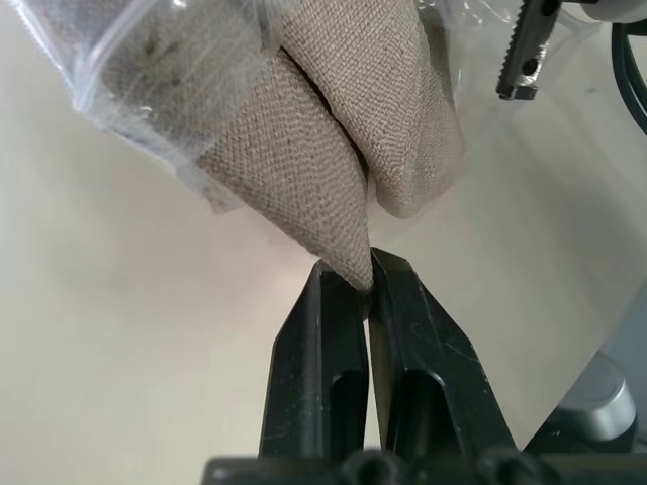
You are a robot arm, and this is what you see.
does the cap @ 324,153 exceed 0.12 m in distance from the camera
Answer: no
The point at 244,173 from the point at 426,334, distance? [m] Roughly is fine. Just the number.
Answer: 0.04
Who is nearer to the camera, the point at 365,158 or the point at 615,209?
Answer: point at 365,158
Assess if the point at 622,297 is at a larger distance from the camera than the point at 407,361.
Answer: yes
